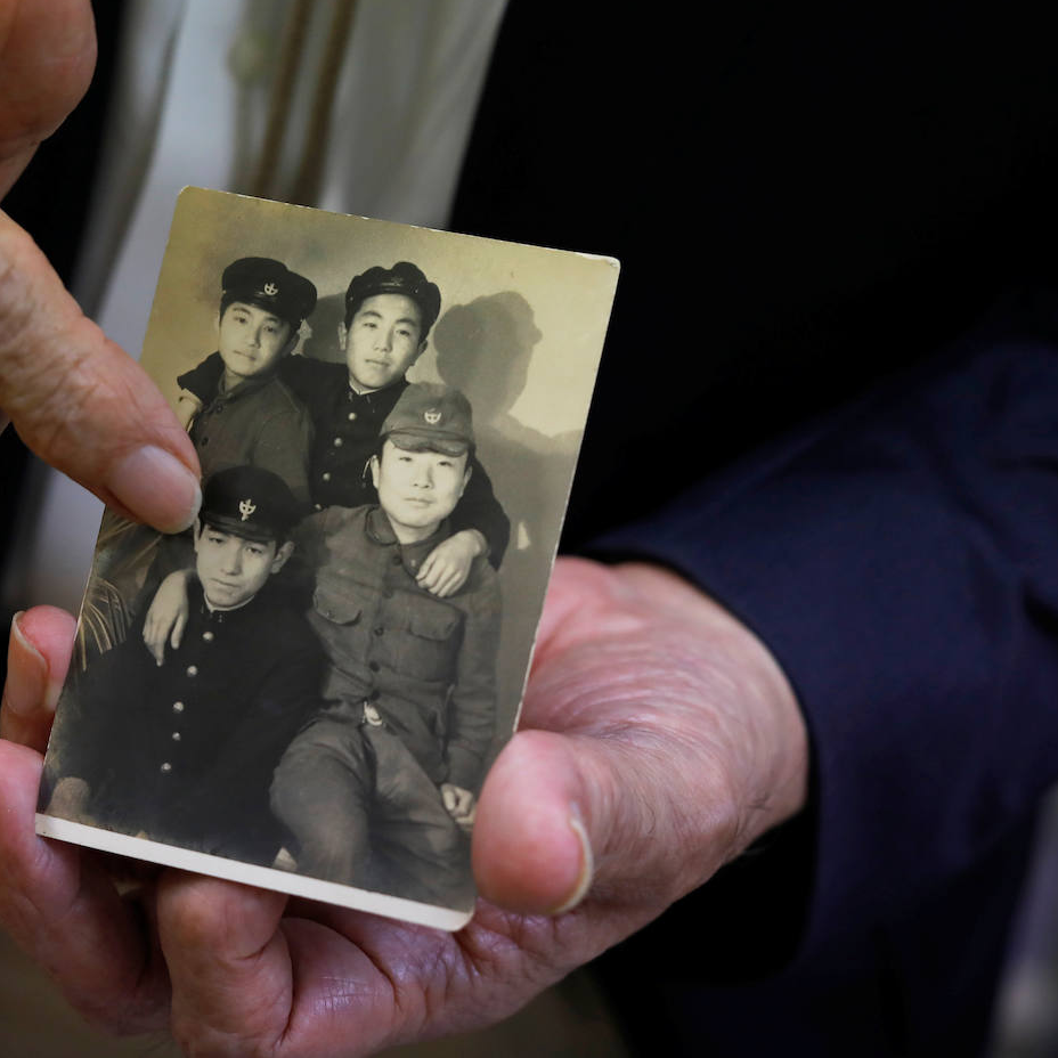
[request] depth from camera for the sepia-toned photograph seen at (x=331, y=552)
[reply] 8.8 in
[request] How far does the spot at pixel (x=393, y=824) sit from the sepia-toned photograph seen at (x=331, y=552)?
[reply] 1.6 in
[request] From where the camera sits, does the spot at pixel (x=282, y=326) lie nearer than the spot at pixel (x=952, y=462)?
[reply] yes
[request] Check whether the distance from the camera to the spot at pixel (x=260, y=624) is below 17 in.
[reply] yes
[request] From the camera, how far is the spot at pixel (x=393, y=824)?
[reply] 8.5 in
